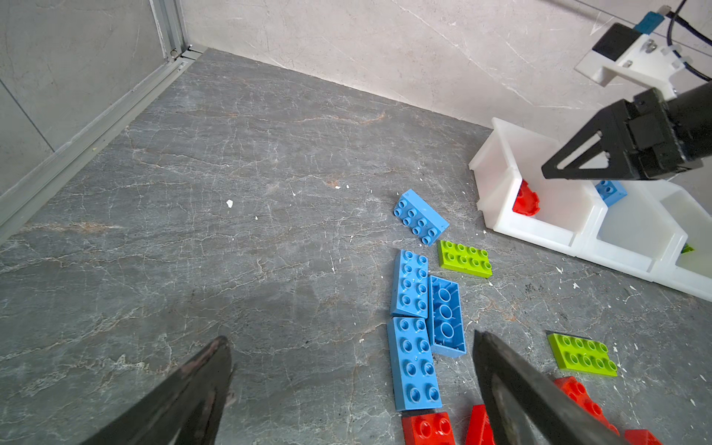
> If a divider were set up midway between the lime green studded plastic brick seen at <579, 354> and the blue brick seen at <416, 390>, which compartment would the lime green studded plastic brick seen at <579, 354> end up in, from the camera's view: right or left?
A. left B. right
B. right
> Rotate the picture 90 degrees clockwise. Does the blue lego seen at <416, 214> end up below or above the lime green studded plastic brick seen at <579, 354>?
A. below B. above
B. above
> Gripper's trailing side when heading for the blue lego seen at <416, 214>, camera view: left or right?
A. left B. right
A. left
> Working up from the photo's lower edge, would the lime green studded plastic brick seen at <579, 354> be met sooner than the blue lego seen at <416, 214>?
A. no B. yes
B. yes
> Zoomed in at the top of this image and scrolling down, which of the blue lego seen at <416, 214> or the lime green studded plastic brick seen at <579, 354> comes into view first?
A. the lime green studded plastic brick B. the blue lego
B. the blue lego
